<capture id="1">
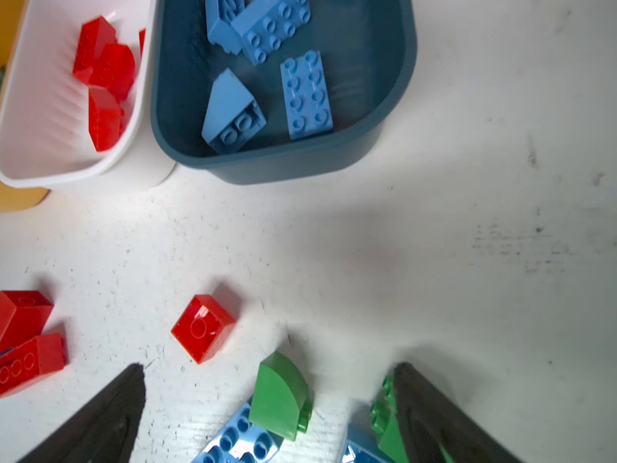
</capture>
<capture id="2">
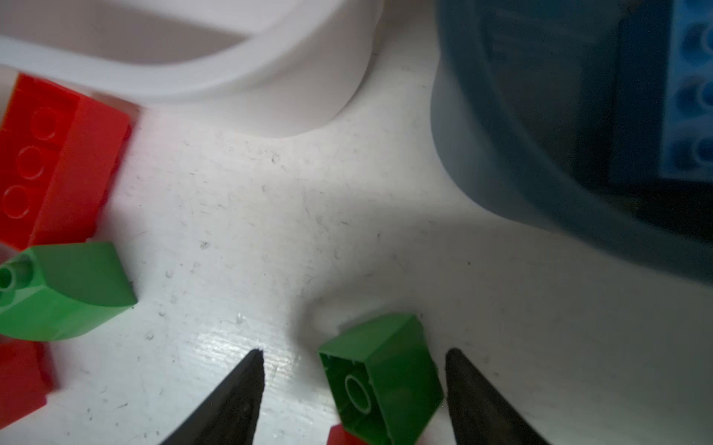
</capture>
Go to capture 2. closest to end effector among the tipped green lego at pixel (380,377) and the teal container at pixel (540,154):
the tipped green lego
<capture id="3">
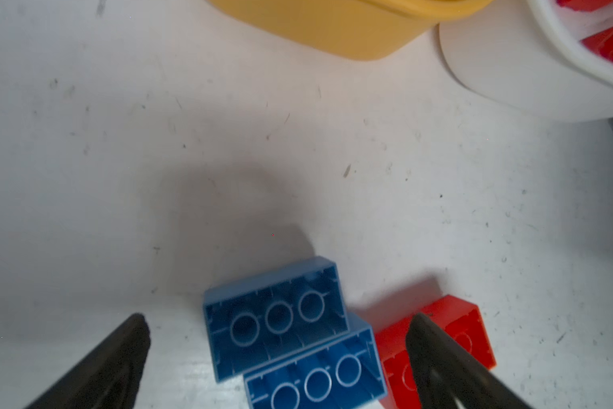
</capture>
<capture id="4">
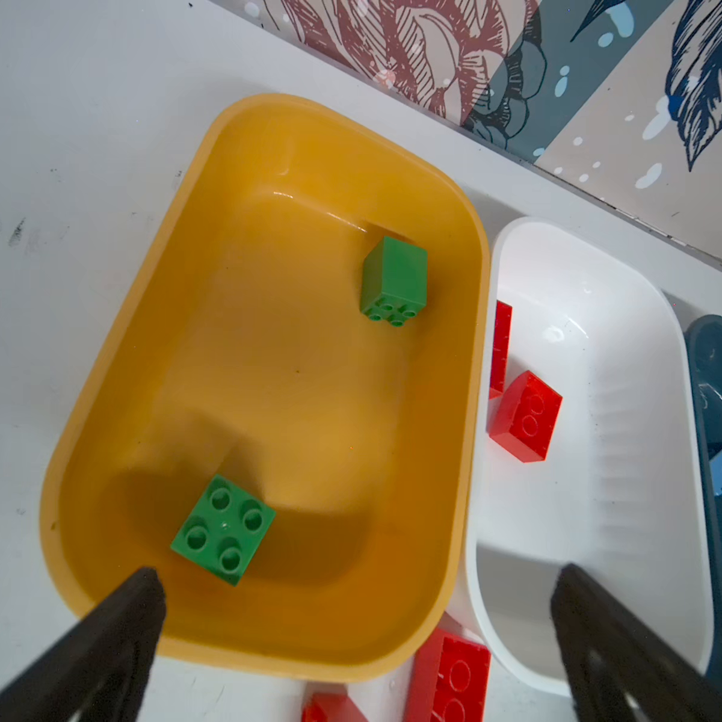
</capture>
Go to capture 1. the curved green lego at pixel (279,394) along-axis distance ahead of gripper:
1.2 inches
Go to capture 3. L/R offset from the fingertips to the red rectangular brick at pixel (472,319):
right by 4.2 inches
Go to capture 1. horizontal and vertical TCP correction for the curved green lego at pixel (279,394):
right by 0.3 inches and down by 2.4 inches
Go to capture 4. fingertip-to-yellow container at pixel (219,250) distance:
7.9 inches
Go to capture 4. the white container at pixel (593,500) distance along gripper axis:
6.1 inches
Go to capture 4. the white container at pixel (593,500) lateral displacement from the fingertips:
right by 6.9 inches
